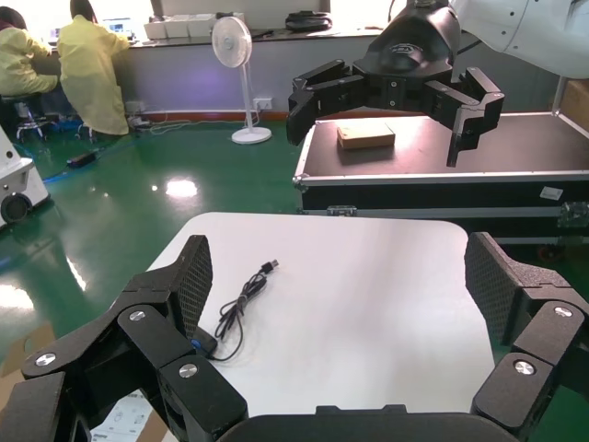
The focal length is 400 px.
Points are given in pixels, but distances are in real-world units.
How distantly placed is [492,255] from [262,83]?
3694 mm

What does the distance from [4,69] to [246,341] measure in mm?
4410

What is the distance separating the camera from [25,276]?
2135mm

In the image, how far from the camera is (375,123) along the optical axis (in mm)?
2049

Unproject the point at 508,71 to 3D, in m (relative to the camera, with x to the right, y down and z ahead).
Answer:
(1.687, -1.180, 3.077)

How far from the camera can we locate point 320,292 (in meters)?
0.652

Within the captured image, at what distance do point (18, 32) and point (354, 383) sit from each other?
4.480 meters

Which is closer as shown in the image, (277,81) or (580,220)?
(580,220)

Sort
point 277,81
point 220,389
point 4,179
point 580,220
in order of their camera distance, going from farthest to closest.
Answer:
1. point 277,81
2. point 4,179
3. point 580,220
4. point 220,389

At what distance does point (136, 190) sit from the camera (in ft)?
9.519

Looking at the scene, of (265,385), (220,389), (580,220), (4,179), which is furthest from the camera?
(4,179)

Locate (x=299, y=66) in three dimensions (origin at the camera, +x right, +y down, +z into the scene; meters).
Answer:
(0.047, -1.328, 3.459)

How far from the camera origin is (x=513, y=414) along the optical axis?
7.2 cm

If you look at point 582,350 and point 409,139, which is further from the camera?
point 409,139

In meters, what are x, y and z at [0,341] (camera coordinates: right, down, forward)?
(-1.267, 0.519, 1.764)

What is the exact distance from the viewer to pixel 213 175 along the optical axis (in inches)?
118.67

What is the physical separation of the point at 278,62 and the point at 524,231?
256.4 centimetres

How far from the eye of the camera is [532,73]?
3.053 metres

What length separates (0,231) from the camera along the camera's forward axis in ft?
8.277

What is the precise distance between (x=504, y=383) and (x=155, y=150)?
3.686 m

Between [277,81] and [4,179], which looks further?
[277,81]

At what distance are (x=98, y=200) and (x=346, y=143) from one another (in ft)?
6.102

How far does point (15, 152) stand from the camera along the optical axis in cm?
274.5
